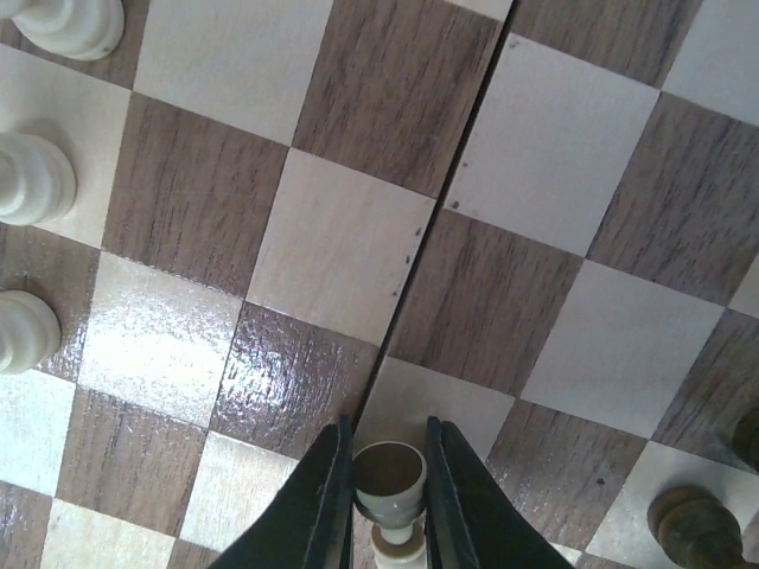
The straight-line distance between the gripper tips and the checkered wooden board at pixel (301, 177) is 5.6cm.
